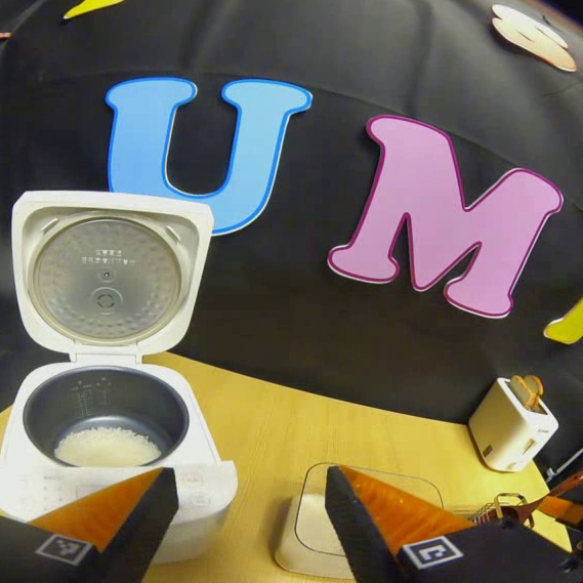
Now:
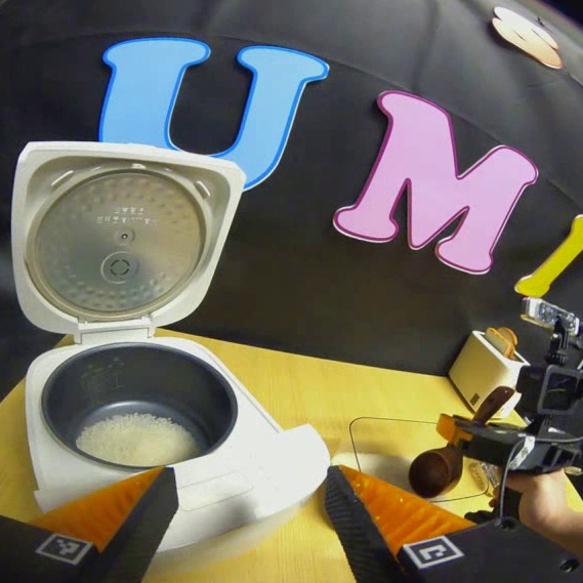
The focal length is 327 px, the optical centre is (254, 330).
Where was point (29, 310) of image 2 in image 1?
[31, 330]
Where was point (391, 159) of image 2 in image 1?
[386, 192]
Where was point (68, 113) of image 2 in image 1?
[81, 151]
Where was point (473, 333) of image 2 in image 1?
[498, 380]
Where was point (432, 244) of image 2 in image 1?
[440, 285]
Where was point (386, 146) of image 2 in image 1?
[380, 177]
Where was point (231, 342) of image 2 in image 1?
[238, 374]
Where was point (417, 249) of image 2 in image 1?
[422, 291]
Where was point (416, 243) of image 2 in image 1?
[421, 284]
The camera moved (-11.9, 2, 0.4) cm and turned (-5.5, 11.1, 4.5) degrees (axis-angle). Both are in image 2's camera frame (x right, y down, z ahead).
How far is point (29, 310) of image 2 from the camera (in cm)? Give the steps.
Match in image 1: (31, 330)
Lens distortion: too large to triangulate
Estimated depth ≈ 30.5 cm
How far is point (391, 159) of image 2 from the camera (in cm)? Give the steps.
Match in image 1: (386, 192)
Lens distortion: too large to triangulate
Estimated depth ≈ 41.2 cm
